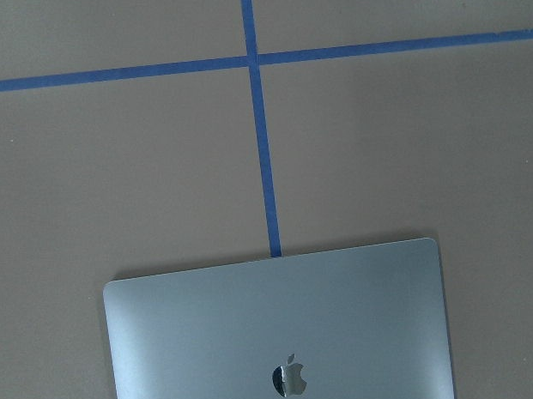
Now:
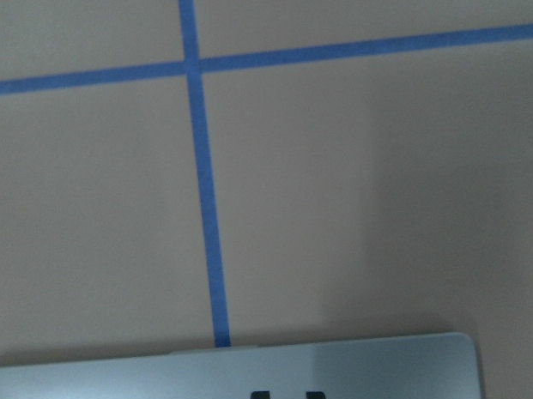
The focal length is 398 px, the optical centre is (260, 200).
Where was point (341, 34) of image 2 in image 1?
[353, 40]
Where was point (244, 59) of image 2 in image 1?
[288, 56]
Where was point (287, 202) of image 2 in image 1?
[319, 155]
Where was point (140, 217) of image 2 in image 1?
[218, 167]
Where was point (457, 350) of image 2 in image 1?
[427, 247]
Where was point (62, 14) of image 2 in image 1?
[156, 20]
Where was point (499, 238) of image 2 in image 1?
[453, 177]
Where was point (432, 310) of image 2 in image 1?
[411, 223]
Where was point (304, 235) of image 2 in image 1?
[330, 177]
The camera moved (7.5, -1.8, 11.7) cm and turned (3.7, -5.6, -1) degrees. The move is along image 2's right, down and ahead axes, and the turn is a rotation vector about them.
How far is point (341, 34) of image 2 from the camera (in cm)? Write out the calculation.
In image 1: (353, 40)
Lens distortion: small
Corrected for the turn = (353, 40) rotated by (-3.7, 5.6, 1) degrees = (395, 67)
Parallax in x = 395 - 341 = 54 px
Pixels from centre = 395 - 260 = 135 px
Depth = (focal length * move right - pixels from centre * move ahead) / parallax = (398 * 7.5 - 135 * 11.7) / 54 = (2985 - 1579.5) / 54 = 1405.5 / 54 = 26.0 cm
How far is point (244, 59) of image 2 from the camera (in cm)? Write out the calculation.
In image 1: (288, 56)
Lens distortion: small
Corrected for the turn = (288, 56) rotated by (-3.7, 5.6, 1) degrees = (329, 84)
Parallax in x = 329 - 244 = 85 px
Pixels from centre = 329 - 260 = 69 px
Depth = (focal length * move right - pixels from centre * move ahead) / parallax = (398 * 7.5 - 69 * 11.7) / 85 = (2985 - 807.3) / 85 = 2177.7 / 85 = 25.6 cm
